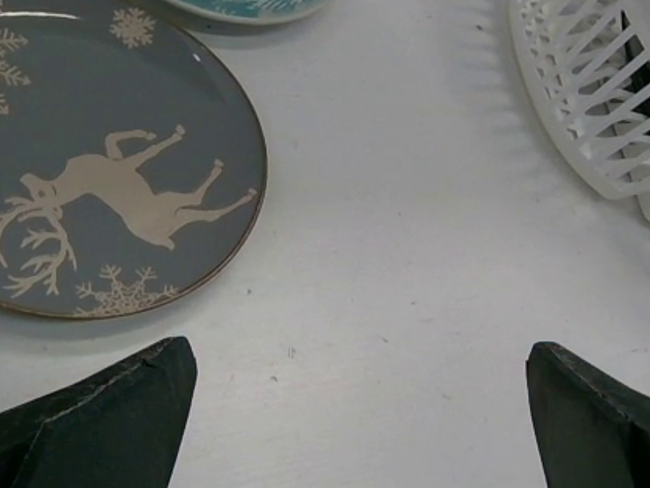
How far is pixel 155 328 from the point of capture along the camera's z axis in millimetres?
348

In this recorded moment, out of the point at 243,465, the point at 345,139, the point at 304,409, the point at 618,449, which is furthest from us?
the point at 345,139

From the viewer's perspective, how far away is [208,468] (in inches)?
12.85

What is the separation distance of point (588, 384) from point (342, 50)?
1.401 ft

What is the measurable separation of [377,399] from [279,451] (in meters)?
0.072

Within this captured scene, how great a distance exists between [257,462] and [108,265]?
13.5 cm

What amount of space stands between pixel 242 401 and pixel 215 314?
54 millimetres

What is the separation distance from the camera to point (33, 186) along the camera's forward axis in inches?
13.73

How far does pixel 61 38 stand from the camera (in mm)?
390

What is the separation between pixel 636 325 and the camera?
49.5cm

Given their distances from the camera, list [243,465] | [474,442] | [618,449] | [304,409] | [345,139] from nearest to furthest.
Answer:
[618,449] < [243,465] < [304,409] < [474,442] < [345,139]

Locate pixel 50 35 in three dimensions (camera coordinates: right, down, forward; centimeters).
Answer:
(-16.3, -12.4, 38.7)

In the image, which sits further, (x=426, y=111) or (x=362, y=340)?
(x=426, y=111)

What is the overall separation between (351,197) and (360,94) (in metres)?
0.094

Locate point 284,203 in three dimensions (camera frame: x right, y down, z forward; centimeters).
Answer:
(-2.6, -2.6, 41.4)

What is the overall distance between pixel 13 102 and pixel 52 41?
0.158 ft

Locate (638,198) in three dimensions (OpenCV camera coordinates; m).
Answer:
(0.288, -0.042, 0.542)

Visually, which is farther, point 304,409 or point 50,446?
point 304,409

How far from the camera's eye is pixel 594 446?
0.096 m

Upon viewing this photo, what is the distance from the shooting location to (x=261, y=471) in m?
0.335

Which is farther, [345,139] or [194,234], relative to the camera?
[345,139]

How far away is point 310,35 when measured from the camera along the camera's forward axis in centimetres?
48.5

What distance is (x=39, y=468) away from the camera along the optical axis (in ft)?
0.284
